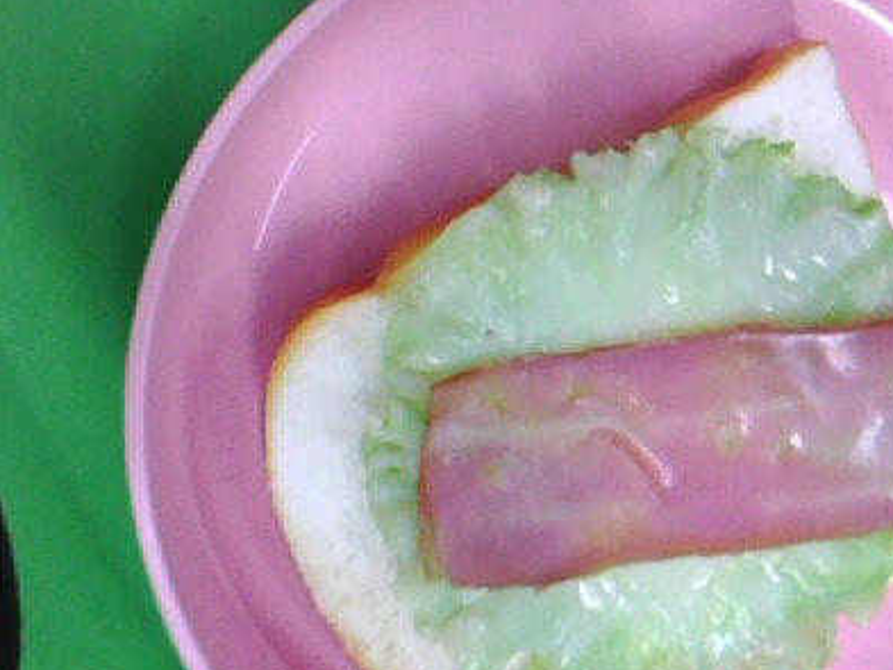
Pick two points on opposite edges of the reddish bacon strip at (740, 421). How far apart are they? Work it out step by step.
True size ≈ 4.2 cm
Endpoints: (728, 332), (757, 548)
Apparent size = √((757 − 728)² + (548 − 332)²) = 218 px
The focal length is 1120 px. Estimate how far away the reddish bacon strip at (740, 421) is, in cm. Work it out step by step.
Depth = focal length × true size ÷ apparent size = 1120 × 4.2 ÷ 218 = 21.6 cm
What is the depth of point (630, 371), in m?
0.206
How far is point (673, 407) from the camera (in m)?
0.209
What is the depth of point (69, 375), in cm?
22.8
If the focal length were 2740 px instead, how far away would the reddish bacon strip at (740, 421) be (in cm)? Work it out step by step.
Depth = focal length × true size ÷ apparent size = 2740 × 4.2 ÷ 218 = 52.8 cm
